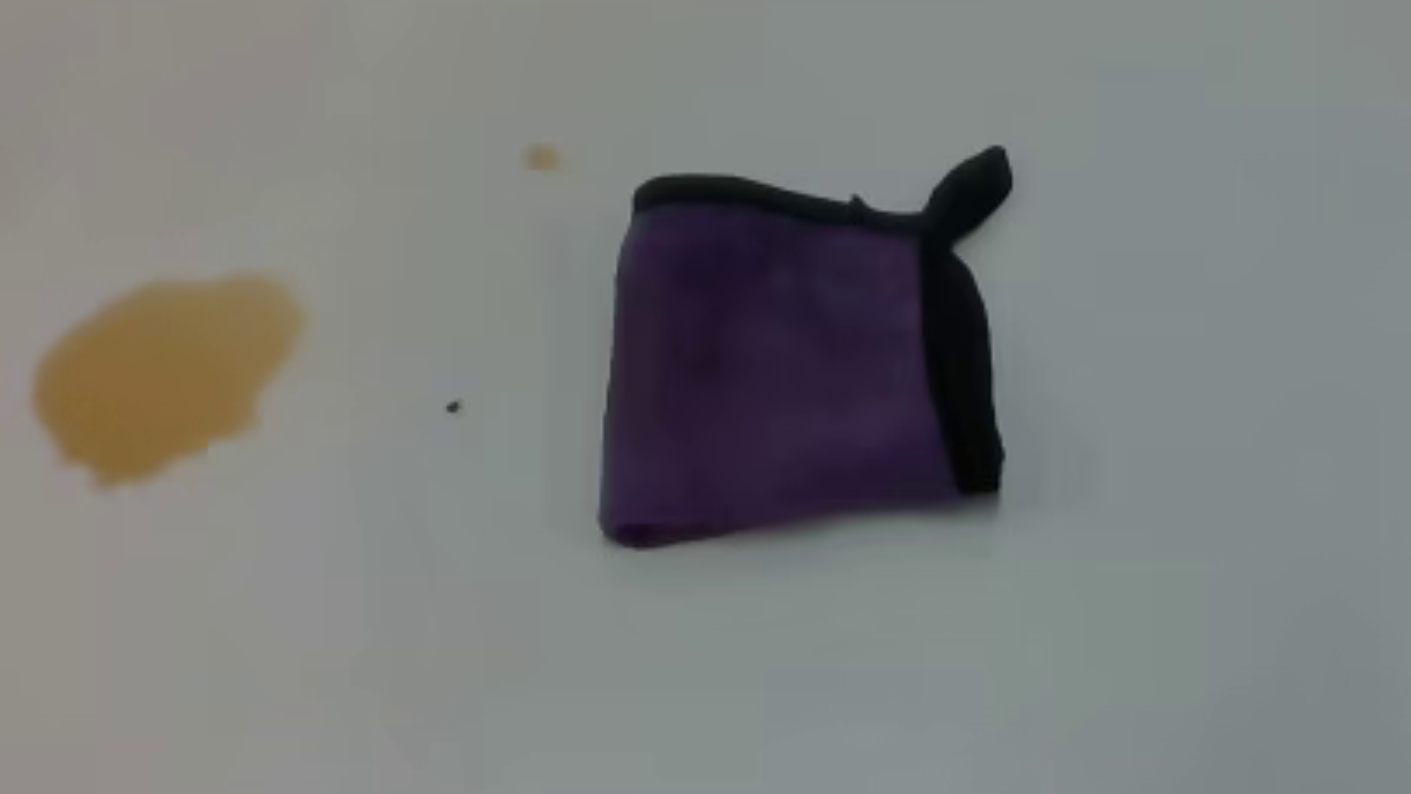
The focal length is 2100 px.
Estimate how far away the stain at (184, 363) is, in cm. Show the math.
Actual size ≈ 7.5 cm
Endpoints: (48, 427), (302, 309)
Size in pixels = √((302 - 48)² + (427 - 309)²) = 280 px
Distance = focal length · actual size / size in pixels = 2100 · 7.5 / 280 = 56.2 cm
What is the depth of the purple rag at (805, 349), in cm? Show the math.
Actual size ≈ 10.3 cm
Endpoints: (612, 366), (985, 334)
Size in pixels = √((985 - 612)² + (366 - 334)²) = 374 px
Distance = focal length · actual size / size in pixels = 2100 · 10.3 / 374 = 57.8 cm
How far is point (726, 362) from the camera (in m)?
0.57
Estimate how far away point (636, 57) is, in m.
0.65
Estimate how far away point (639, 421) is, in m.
0.57
